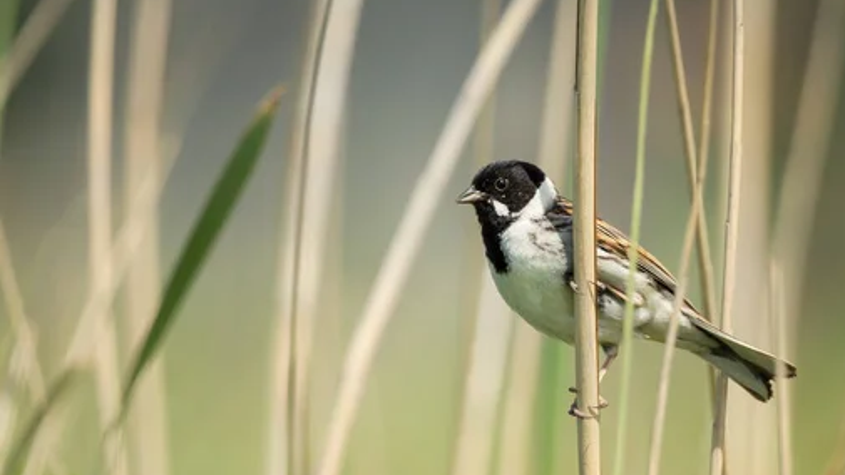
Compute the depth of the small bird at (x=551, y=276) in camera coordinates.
About 30 inches.

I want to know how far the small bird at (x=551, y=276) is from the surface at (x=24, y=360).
About 8 inches.

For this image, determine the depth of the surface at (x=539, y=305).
About 30 inches.

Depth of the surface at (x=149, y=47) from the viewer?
About 35 inches.

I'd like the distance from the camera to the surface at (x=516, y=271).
About 30 inches.

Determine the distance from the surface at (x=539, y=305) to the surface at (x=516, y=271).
About 1 inch.

